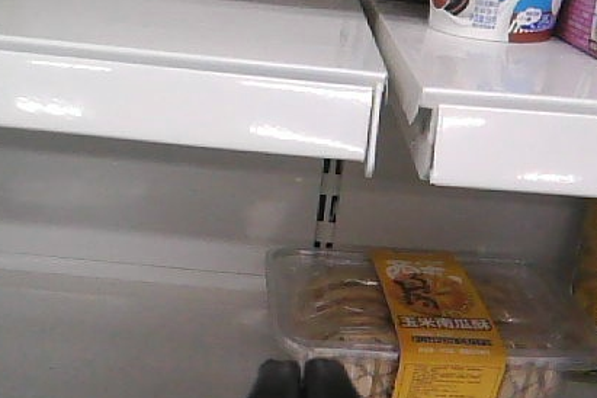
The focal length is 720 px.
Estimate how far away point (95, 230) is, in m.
0.690
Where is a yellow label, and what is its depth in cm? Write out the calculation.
Position in the image: (452, 349)
Edges: (400, 346), (500, 338)
Size in the image = √((500 - 400)² + (346 - 338)²) = 100 px
True size ≈ 7.3 cm
Distance = focal length × true size / size in the image = 720 × 7.3 / 100 = 52.6 cm
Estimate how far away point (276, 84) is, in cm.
27.4
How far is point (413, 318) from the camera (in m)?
0.510
